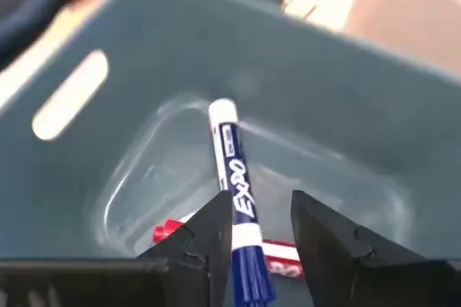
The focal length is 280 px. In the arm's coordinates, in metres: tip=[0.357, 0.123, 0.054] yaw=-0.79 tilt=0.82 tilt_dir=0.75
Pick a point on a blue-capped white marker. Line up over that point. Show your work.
Blue-capped white marker: pixel (252, 286)
Where the gripper would land: (258, 219)
Offset right in the picture ~ -0.005 m
Offset up in the picture ~ -0.029 m
Picture right, in the arm's axes = (cos(yaw), sin(yaw)) = (cos(-0.79), sin(-0.79)) = (0.704, -0.710)
Picture up, in the arm's axes = (-sin(yaw), cos(yaw)) = (0.710, 0.704)
Move = offset right * picture right + offset up * picture up = -0.005 * (0.704, -0.710) + (-0.029) * (0.710, 0.704) = (-0.024, -0.017) m
New position = tip + move = (0.357, 0.123) + (-0.024, -0.017) = (0.333, 0.106) m
Distance to move = sqrt((-0.024)**2 + (-0.017)**2) = 0.029 m
Lined up before the move (within 0.02 m)? 0.029 >= 0.02, so no
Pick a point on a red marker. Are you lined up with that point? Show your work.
Red marker: pixel (281, 251)
Where the gripper would land: (258, 219)
Offset right in the picture ~ 0.012 m
Offset up in the picture ~ -0.012 m
Picture right, in the arm's axes = (cos(yaw), sin(yaw)) = (cos(-0.79), sin(-0.79)) = (0.704, -0.710)
Picture up, in the arm's axes = (-sin(yaw), cos(yaw)) = (0.710, 0.704)
Move = offset right * picture right + offset up * picture up = 0.012 * (0.704, -0.710) + (-0.012) * (0.710, 0.704) = (0.000, -0.017) m
New position = tip + move = (0.357, 0.123) + (0.000, -0.017) = (0.357, 0.106) m
Distance to move = sqrt(0.000**2 + (-0.017)**2) = 0.017 m
Lined up (within 0.02 m)? 0.017 < 0.02, so yes
